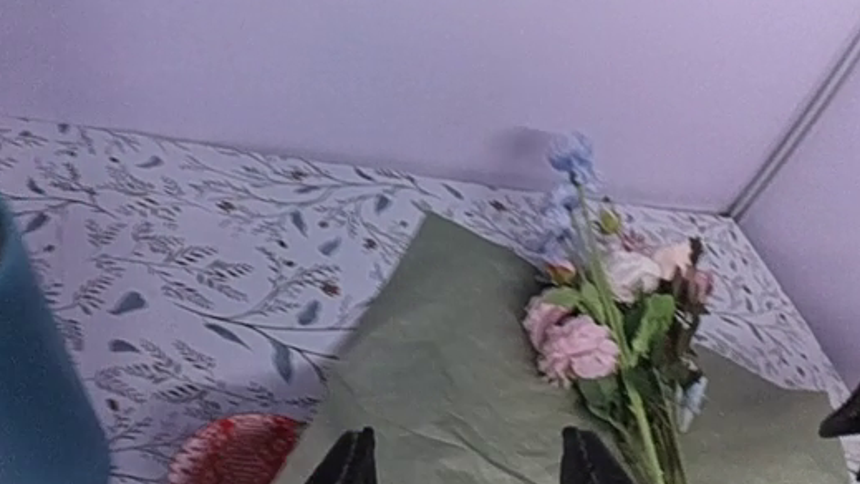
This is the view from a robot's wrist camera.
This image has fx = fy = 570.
required vertical end effector shift to the small red patterned dish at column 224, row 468, wrist frame: 20.7 centimetres down.
the sheet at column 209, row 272 side relative to gripper (left/right): Left.
Euclidean distance to the vase from fingertips: 21.7 centimetres.
the small red patterned dish horizontal side vs hand: Left.
axial distance tip to the small red patterned dish: 12.5 centimetres.
forward TCP travel left to the sheet: 28.9 centimetres.
